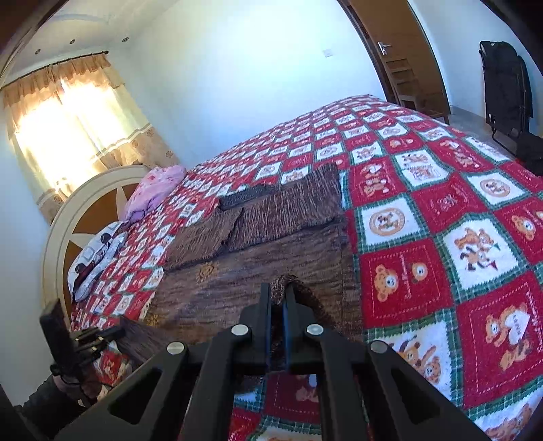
How far does the camera sit from the point at (x=267, y=225)? Roughly is fine. Say it as you would aloud. Thirty-seven centimetres
is the pillow at (x=98, y=251) nearer to camera compared to the point at (x=145, y=82) Yes
Could you tell me how far apart the pink cloth at (x=156, y=190) and the pillow at (x=98, y=251) really are? Roughly is fine. Say it as you would aloud. Sixty-one centimetres
Is the pink cloth at (x=156, y=190) more than 180 centimetres from where the picture was taken? No
